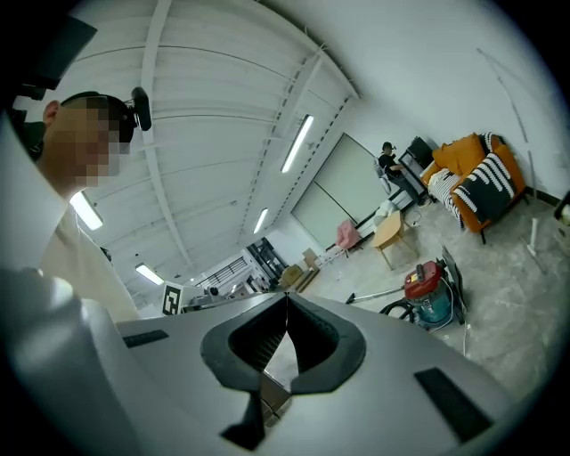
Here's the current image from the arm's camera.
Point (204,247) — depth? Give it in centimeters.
335.7 cm

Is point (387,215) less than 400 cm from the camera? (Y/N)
Y

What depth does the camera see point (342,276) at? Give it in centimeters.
288.7 cm

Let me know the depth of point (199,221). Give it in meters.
2.514 m

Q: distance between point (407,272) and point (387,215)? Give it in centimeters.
186.4 cm

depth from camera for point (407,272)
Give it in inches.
49.4 in

